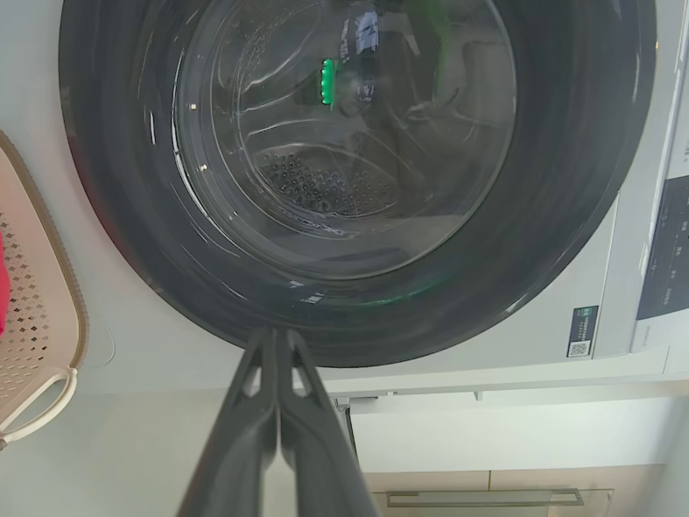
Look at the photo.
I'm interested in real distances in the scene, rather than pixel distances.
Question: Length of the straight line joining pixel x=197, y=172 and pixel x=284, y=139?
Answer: 0.097 m

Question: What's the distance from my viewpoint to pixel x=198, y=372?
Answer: 0.492 m

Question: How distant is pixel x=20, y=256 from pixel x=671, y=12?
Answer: 0.628 m

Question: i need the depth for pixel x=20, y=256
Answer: 0.411 m

